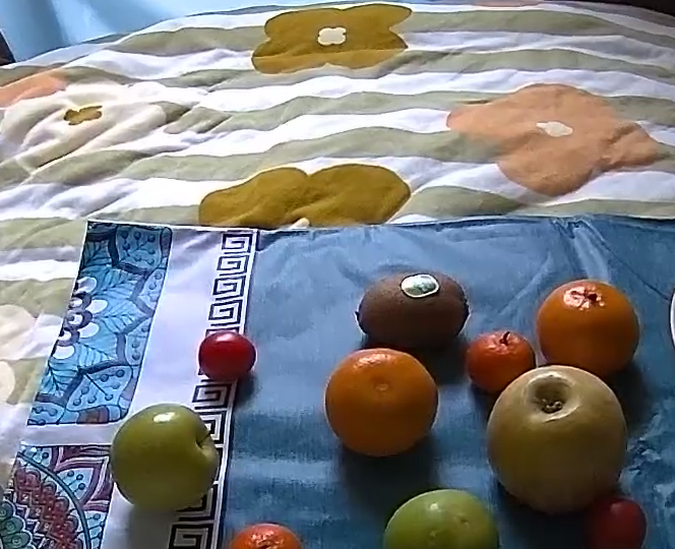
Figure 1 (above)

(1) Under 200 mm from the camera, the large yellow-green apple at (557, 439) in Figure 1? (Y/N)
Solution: N.
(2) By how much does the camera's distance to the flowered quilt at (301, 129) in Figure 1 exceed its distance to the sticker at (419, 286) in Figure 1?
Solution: 637 mm.
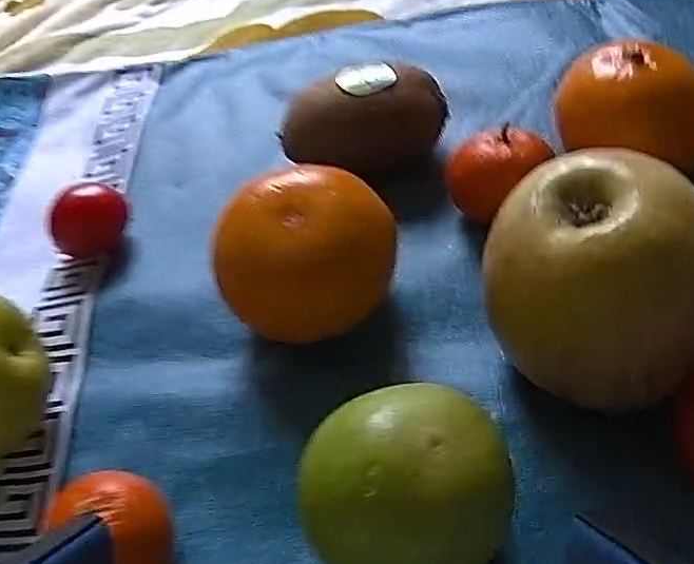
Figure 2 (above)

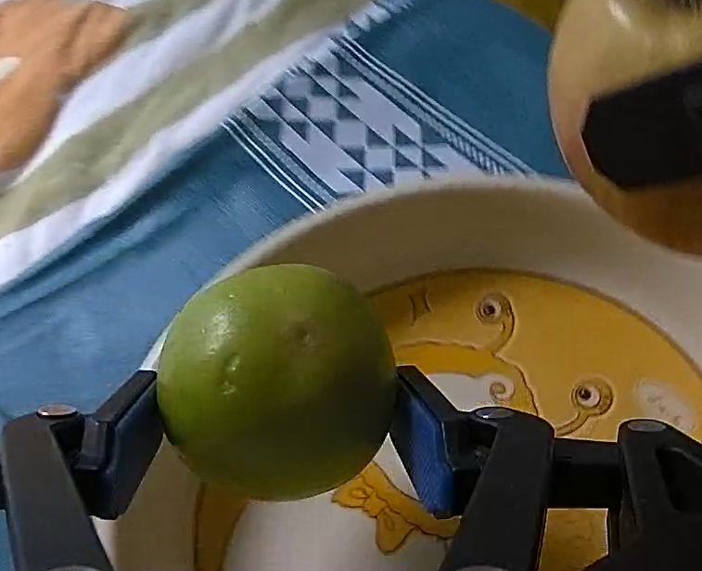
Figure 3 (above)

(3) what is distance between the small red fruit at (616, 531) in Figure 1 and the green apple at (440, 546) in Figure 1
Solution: 90 mm.
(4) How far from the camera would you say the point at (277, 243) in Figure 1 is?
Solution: 565 mm.
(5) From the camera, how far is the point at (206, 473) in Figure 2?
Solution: 230 mm.
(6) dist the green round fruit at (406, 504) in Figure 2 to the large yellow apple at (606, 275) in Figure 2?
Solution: 77 mm.
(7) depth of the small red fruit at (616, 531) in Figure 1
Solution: 329 mm.
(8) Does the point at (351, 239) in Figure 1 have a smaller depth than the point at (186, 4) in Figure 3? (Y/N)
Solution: Y.
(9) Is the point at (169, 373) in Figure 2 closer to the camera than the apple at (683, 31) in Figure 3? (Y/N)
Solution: N.
